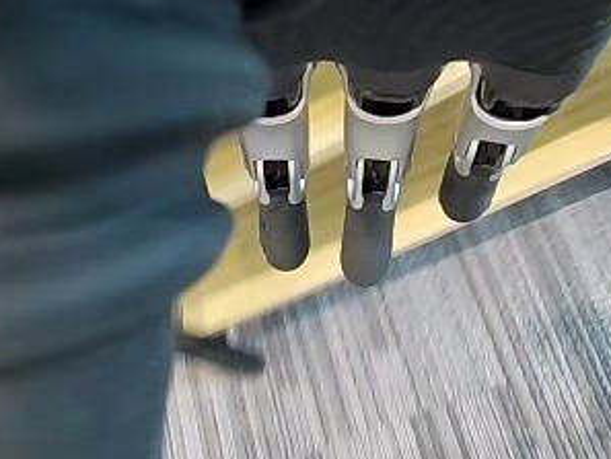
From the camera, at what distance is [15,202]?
0.046m

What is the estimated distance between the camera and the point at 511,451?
1.788 feet

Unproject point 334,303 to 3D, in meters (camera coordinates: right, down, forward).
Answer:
(0.031, 0.082, 0.671)

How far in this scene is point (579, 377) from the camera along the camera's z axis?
540 mm

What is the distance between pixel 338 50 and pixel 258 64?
23mm

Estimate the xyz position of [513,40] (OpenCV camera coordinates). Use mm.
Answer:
(27, -24, 81)

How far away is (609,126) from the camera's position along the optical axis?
494mm

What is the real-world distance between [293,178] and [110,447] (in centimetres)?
9.6

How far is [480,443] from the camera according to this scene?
559 millimetres

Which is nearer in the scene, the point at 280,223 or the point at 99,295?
the point at 99,295

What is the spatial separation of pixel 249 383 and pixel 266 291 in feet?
0.493

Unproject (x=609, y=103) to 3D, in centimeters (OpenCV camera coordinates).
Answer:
(24.1, -9.8, 49.3)

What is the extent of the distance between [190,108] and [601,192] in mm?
604

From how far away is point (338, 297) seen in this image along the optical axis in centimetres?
67.2

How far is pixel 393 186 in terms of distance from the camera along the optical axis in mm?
160

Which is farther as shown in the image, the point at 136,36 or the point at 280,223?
the point at 280,223

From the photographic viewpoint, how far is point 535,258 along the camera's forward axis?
0.590 meters

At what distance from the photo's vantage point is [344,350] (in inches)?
25.52

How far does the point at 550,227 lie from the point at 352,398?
10.25 inches
